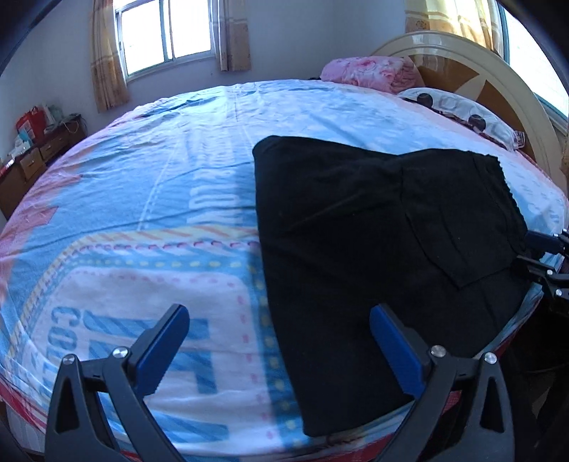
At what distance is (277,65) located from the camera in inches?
69.08

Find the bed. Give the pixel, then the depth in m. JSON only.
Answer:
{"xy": [142, 177], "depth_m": 0.238}

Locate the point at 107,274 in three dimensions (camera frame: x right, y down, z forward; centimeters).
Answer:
(-13.9, 3.2, 12.7)

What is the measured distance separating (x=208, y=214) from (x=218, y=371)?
0.121m

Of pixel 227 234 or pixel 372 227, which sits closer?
pixel 372 227

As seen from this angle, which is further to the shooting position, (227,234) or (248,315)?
(227,234)

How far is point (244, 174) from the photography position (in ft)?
0.724

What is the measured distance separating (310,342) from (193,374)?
0.217 ft

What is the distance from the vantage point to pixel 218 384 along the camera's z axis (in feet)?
0.290

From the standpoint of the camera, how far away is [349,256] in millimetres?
127

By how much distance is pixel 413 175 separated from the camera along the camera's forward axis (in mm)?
161

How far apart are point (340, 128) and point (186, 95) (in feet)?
3.199

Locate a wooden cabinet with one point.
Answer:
[32,160]

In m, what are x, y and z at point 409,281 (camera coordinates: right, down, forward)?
(0.084, 0.032, 0.125)

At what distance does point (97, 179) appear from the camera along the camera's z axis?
25.7cm

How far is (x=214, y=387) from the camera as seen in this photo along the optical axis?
0.087 metres

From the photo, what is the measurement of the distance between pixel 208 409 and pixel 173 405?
0.020 meters

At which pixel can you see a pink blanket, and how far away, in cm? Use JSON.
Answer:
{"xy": [370, 71], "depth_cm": 92.7}

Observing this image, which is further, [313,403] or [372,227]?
[372,227]

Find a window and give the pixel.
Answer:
(167,32)

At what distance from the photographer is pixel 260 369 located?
0.097 m

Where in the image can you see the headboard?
(498, 71)
